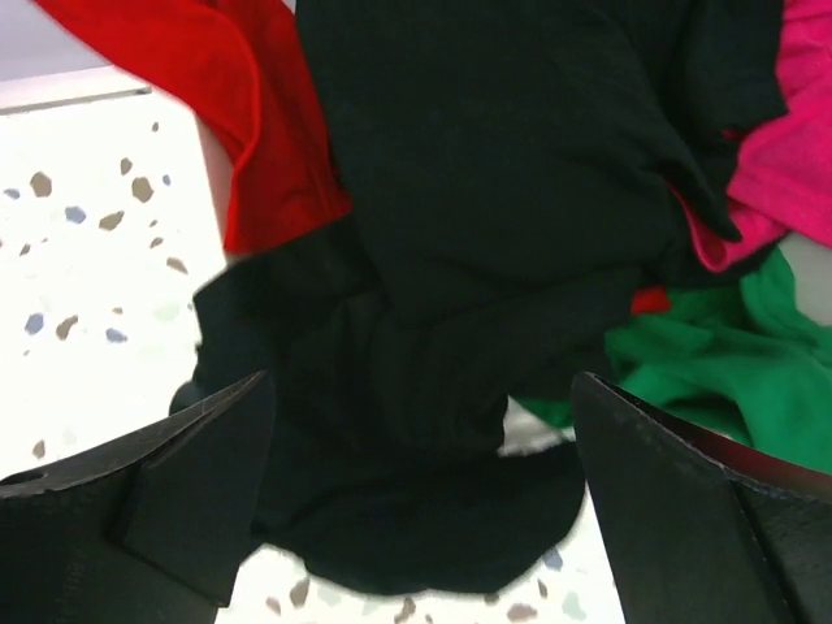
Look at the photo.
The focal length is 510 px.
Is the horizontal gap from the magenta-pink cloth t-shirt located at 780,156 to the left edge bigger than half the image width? Yes
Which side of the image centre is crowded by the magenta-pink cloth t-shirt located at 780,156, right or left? Right
